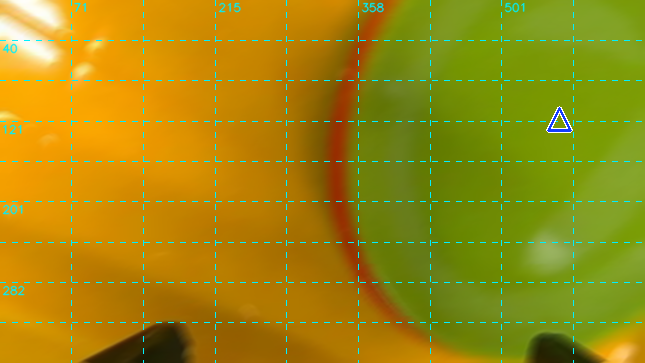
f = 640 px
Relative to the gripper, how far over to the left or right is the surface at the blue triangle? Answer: right by 6.7 cm
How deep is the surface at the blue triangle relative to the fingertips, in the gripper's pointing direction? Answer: approximately 9.9 cm
